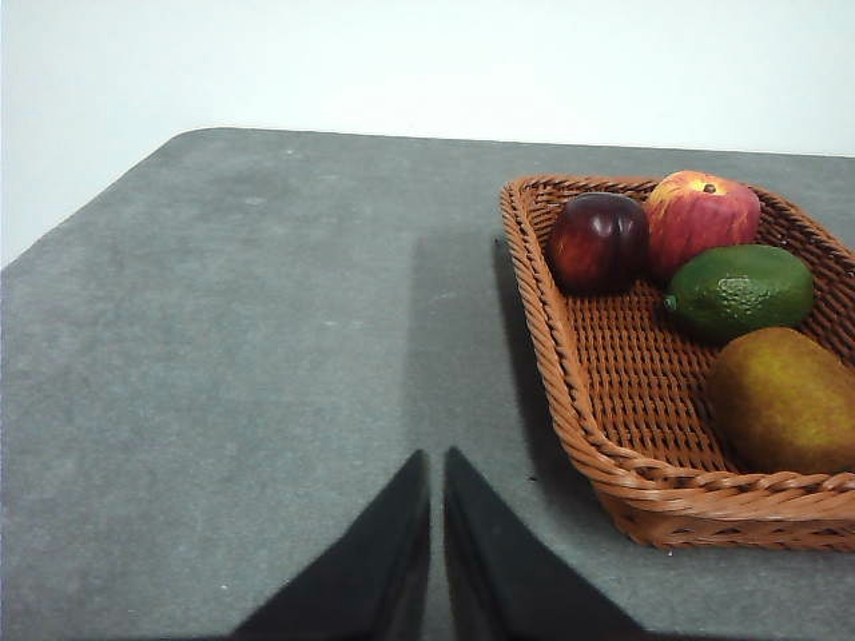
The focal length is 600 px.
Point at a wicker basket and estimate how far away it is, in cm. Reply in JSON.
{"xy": [621, 374], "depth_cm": 32.6}
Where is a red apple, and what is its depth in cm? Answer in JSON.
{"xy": [696, 210], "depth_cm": 36.7}
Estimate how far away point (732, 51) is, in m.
0.661
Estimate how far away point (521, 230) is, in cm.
36.2
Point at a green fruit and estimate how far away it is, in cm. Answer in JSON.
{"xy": [735, 290], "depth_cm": 32.5}
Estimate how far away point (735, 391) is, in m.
0.265
